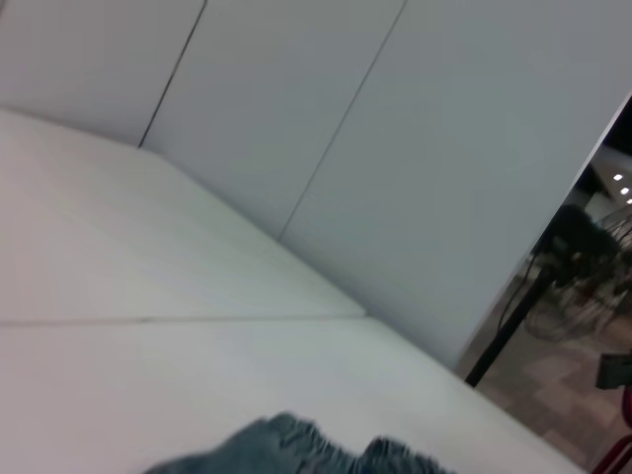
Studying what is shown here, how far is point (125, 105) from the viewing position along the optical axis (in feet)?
3.655

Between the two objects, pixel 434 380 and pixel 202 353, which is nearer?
pixel 202 353

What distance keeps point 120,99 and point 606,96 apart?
79.6cm

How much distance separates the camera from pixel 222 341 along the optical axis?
23.45 inches

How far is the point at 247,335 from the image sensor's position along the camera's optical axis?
0.638 m

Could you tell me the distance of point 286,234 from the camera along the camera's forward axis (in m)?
1.073

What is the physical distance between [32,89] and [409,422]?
2.548ft

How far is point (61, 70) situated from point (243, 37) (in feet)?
1.048

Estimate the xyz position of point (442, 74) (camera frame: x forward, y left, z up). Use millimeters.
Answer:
(941, -208, 258)

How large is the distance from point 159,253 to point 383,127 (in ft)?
1.466

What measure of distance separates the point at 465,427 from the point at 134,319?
412 mm

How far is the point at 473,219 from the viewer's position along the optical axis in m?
0.919

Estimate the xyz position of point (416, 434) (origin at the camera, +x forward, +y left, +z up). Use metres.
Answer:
(0.629, -0.111, -0.202)

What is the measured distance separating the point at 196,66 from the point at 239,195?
260mm

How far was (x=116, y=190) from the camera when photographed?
2.845ft

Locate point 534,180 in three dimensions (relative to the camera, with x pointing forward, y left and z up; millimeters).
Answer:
(878, -327, 87)

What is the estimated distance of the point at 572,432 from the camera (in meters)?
2.931

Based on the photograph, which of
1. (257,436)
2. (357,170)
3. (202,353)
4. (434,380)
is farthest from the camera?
(357,170)

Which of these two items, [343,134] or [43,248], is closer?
[43,248]

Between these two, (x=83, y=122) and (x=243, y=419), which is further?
(x=83, y=122)

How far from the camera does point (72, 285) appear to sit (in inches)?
21.37

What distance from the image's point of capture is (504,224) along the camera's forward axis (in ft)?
2.950

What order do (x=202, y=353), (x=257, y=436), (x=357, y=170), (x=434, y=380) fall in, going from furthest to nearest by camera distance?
(x=357, y=170) → (x=434, y=380) → (x=202, y=353) → (x=257, y=436)
